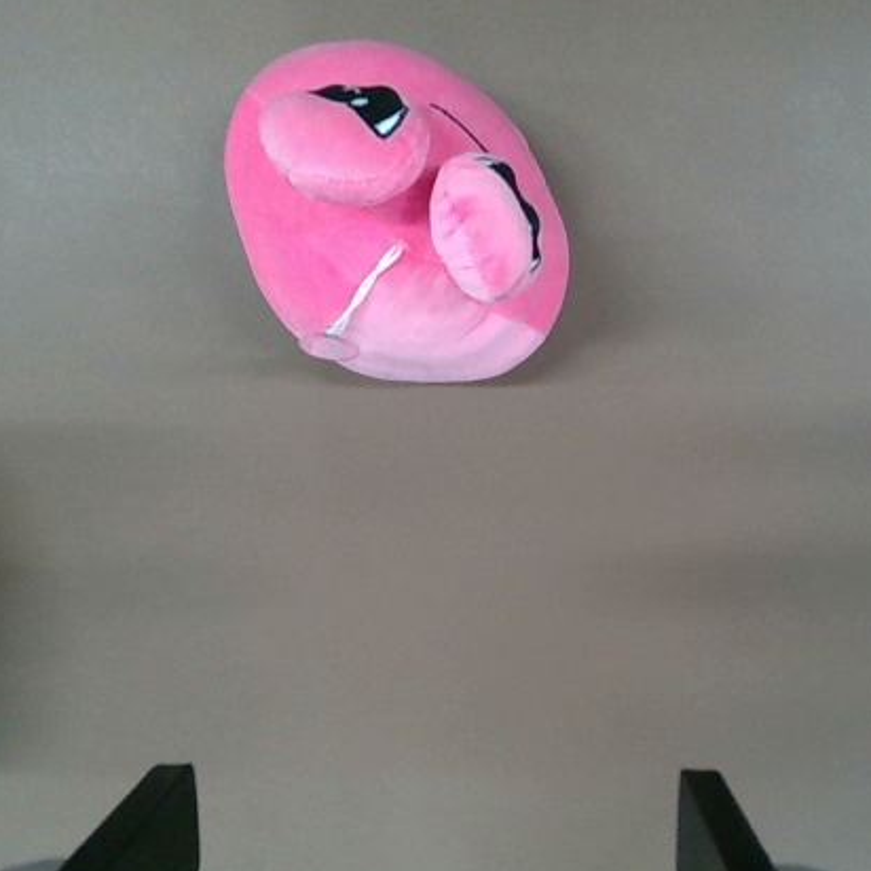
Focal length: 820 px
Operator: How far off are the gripper fingertips from the toy seen at (398, 220)? No need to be exact.
Robot: 0.25 m.
